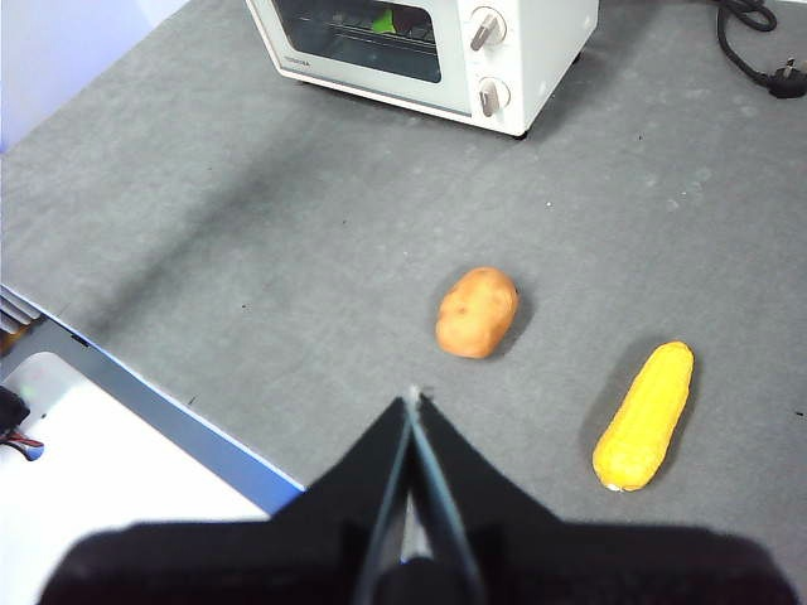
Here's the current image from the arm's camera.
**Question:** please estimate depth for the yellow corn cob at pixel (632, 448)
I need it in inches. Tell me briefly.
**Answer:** The yellow corn cob at pixel (632, 448) has a depth from the camera of 16 in.

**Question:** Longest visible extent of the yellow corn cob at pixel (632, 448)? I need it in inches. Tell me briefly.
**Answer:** Taking its longest dimension, the yellow corn cob at pixel (632, 448) measures about 5 in.

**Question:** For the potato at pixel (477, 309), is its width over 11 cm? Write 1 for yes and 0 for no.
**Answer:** 0

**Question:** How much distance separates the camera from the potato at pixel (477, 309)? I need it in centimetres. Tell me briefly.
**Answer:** The distance between the lens and the potato at pixel (477, 309) is 48 cm.

